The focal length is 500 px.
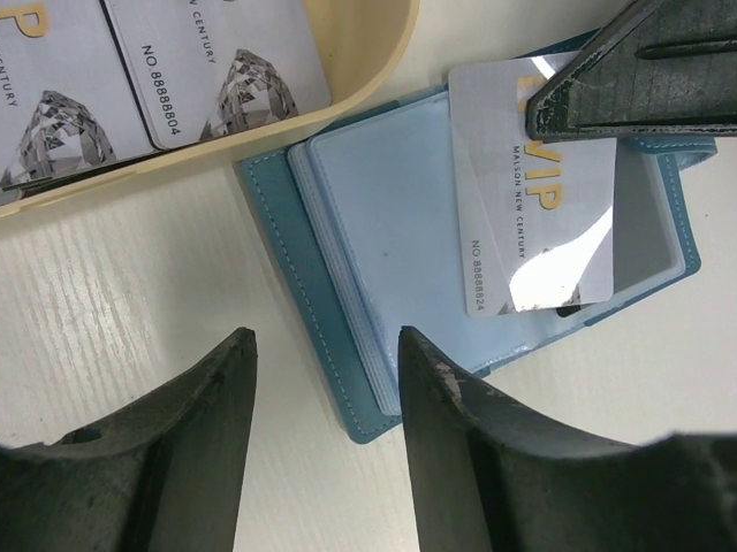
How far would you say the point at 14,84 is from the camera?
4.85 inches

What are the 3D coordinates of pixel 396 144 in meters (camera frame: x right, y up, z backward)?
(0.009, 0.042, -0.159)

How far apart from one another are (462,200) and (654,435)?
0.139 meters

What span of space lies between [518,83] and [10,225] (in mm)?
162

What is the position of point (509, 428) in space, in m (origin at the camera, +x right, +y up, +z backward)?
(0.022, -0.024, -0.078)

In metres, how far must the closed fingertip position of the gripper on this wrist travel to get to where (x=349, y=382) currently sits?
0.025

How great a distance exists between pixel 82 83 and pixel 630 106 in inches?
6.24

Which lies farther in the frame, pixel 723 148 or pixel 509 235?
pixel 723 148

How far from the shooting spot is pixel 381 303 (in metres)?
0.161

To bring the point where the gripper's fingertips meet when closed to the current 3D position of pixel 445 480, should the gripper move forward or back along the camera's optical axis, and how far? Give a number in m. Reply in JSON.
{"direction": "back", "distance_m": 0.060}

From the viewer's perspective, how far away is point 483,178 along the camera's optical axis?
0.561ft

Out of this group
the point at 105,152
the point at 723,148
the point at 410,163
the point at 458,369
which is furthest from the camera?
the point at 723,148

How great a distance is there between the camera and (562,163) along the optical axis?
174 millimetres

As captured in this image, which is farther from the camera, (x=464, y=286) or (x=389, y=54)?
(x=464, y=286)

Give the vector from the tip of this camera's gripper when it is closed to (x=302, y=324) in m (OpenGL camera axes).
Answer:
(-0.009, 0.003, -0.016)

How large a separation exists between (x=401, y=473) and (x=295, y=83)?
13.8 cm

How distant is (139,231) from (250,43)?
0.065 meters

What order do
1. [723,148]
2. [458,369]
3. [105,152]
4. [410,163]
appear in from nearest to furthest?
1. [458,369]
2. [105,152]
3. [410,163]
4. [723,148]

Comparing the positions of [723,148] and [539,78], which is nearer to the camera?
[539,78]

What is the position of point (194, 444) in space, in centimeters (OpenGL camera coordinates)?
(-2.8, -2.7, -7.9)

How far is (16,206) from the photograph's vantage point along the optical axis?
0.323 feet

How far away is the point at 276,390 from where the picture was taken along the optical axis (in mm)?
164

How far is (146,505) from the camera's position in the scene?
0.192ft

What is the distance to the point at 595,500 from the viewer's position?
0.151 ft

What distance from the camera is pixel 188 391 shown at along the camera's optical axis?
3.69 inches

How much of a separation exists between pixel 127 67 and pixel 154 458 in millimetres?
114

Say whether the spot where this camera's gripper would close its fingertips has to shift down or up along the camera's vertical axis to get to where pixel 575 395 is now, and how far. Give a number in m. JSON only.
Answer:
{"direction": "down", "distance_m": 0.028}
